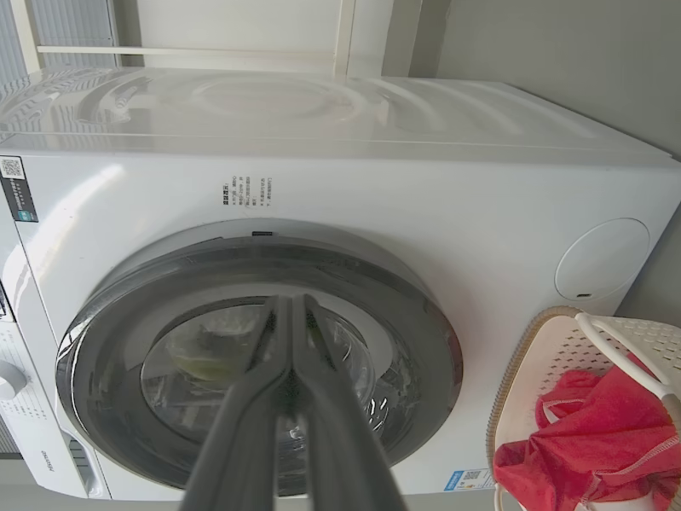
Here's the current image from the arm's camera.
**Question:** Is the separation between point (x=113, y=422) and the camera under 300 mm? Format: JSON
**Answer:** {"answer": false}

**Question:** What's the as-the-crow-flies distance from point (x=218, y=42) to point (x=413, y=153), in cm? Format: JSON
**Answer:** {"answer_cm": 79.1}

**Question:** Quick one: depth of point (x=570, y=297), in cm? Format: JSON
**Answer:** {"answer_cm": 49.5}

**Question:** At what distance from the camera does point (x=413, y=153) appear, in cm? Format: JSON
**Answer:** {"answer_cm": 38.8}

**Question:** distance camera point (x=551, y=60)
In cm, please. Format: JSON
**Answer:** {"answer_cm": 62.1}

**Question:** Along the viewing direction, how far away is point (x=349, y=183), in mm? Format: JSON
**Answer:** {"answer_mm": 372}

